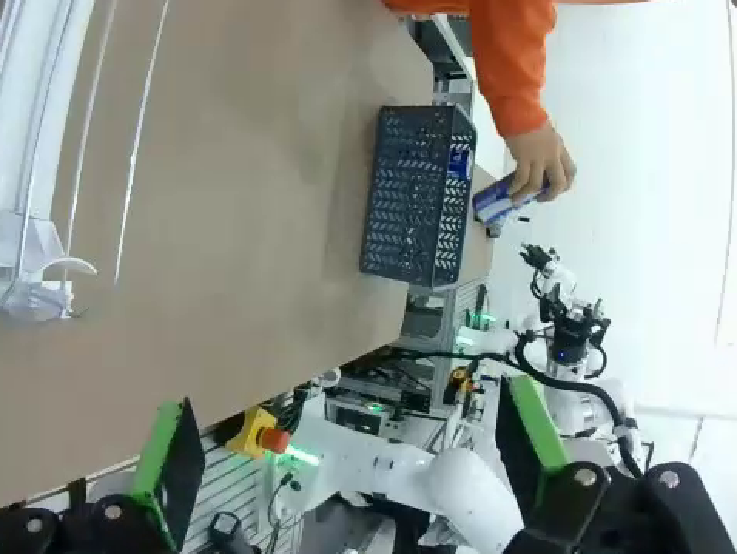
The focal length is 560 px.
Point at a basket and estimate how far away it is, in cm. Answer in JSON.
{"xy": [417, 196], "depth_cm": 85.0}
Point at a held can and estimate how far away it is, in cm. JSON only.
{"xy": [501, 201], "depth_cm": 73.6}
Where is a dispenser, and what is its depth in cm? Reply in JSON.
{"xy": [22, 81], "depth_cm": 30.3}
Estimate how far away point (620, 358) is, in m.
4.080
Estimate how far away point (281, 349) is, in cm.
68.9
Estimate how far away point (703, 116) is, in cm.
383.3
